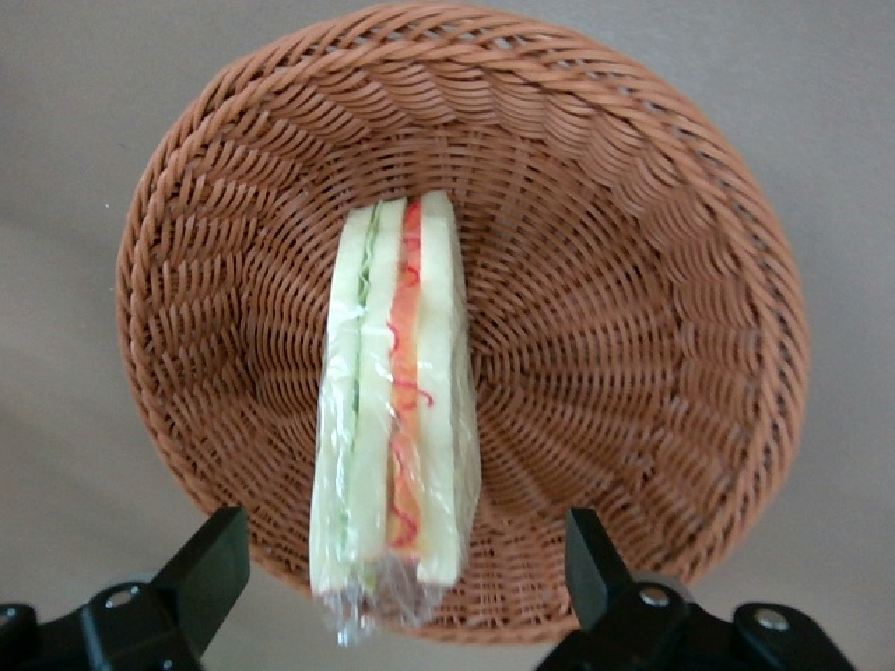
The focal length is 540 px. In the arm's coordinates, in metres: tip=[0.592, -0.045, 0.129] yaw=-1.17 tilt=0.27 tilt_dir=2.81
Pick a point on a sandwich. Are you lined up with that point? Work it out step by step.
Sandwich: pixel (395, 420)
Spot straight below the gripper: (423, 482)
Gap right in the image ≈ -0.012 m
Gap up in the image ≈ 0.018 m
Image right, in the arm's axes = (cos(yaw), sin(yaw)) = (cos(-1.17), sin(-1.17)) = (0.390, -0.921)
Image up, in the arm's axes = (-sin(yaw), cos(yaw)) = (0.921, 0.390)
Move = gap right × image right + gap up × image up = -0.012 × (0.390, -0.921) + 0.018 × (0.921, 0.390) = (0.012, 0.018) m
Goal = tip + move = (0.592, -0.045) + (0.012, 0.018) = (0.604, -0.027) m
Length of the move = √(0.012² + 0.018²) = 0.022 m
Lined up (within 0.02 m)? 0.022 ≥ 0.02, so no
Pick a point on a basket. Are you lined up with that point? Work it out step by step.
Basket: pixel (642, 280)
Spot straight below the gripper: (423, 482)
Gap right in the image ≈ 0.078 m
Gap up in the image ≈ 0.047 m
Image right, in the arm's axes = (cos(yaw), sin(yaw)) = (cos(-1.17), sin(-1.17)) = (0.390, -0.921)
Image up, in the arm's axes = (-sin(yaw), cos(yaw)) = (0.921, 0.390)
Move = gap right × image right + gap up × image up = 0.078 × (0.390, -0.921) + 0.047 × (0.921, 0.390) = (0.074, -0.054) m
Goal = tip + move = (0.592, -0.045) + (0.074, -0.054) = (0.666, -0.099) m
Length of the move = √(0.074² + (-0.054)²) = 0.092 m
Lined up (within 0.02 m)? 0.092 ≥ 0.02, so no
